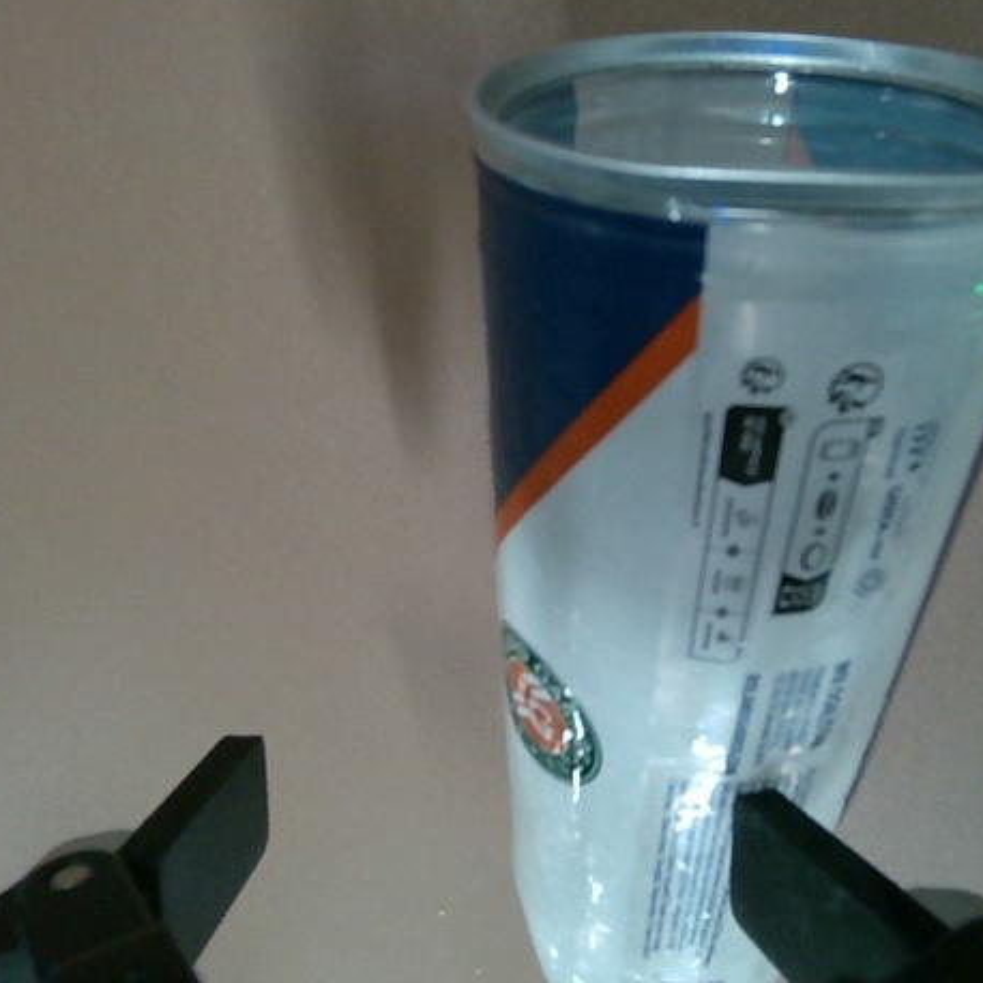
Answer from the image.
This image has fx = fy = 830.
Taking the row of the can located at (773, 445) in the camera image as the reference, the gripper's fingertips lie below it.
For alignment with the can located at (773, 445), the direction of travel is right.
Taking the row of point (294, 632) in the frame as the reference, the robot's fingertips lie below it.
